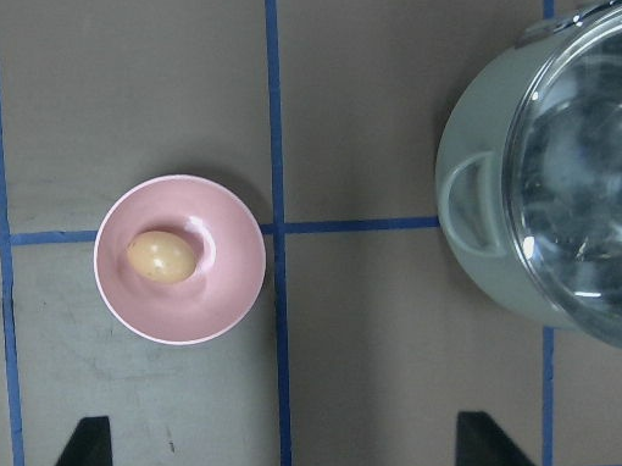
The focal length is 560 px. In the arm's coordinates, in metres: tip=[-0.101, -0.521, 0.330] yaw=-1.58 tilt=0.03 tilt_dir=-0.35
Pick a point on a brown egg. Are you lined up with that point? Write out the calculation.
Brown egg: pixel (160, 256)
Spot straight below the gripper: (246, 267)
Gap right in the picture: about -0.071 m
Gap up in the picture: about 0.010 m
Picture right, in the arm's axes = (cos(yaw), sin(yaw)) = (cos(-1.58), sin(-1.58)) = (-0.009, -1.000)
Picture up, in the arm's axes = (-sin(yaw), cos(yaw)) = (1.000, -0.009)
Move = gap right * picture right + gap up * picture up = -0.071 * (-0.009, -1.000) + 0.010 * (1.000, -0.009) = (0.011, 0.071) m
Goal = tip + move = (-0.101, -0.521) + (0.011, 0.071) = (-0.090, -0.450) m
Distance to move = sqrt(0.011^2 + 0.071^2) = 0.072 m
Lined up (within 0.02 m)? 0.072 >= 0.02, so no
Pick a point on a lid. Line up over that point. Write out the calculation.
Lid: pixel (564, 146)
Spot straight below the gripper: (246, 267)
Gap right in the picture: about 0.252 m
Gap up in the picture: about 0.095 m
Picture right, in the arm's axes = (cos(yaw), sin(yaw)) = (cos(-1.58), sin(-1.58)) = (-0.009, -1.000)
Picture up, in the arm's axes = (-sin(yaw), cos(yaw)) = (1.000, -0.009)
Move = gap right * picture right + gap up * picture up = 0.252 * (-0.009, -1.000) + 0.095 * (1.000, -0.009) = (0.093, -0.253) m
Goal = tip + move = (-0.101, -0.521) + (0.093, -0.253) = (-0.008, -0.774) m
Distance to move = sqrt(0.093^2 + (-0.253)^2) = 0.270 m
Already lined up (within 0.02 m)? 0.270 >= 0.02, so no
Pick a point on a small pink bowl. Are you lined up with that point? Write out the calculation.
Small pink bowl: pixel (189, 311)
Spot straight below the gripper: (246, 267)
Gap right in the picture: about -0.049 m
Gap up in the picture: about -0.039 m
Picture right, in the arm's axes = (cos(yaw), sin(yaw)) = (cos(-1.58), sin(-1.58)) = (-0.009, -1.000)
Picture up, in the arm's axes = (-sin(yaw), cos(yaw)) = (1.000, -0.009)
Move = gap right * picture right + gap up * picture up = -0.049 * (-0.009, -1.000) + (-0.039) * (1.000, -0.009) = (-0.039, 0.049) m
Goal = tip + move = (-0.101, -0.521) + (-0.039, 0.049) = (-0.140, -0.472) m
Distance to move = sqrt((-0.039)^2 + 0.049^2) = 0.063 m
Lined up (within 0.02 m)? 0.063 >= 0.02, so no
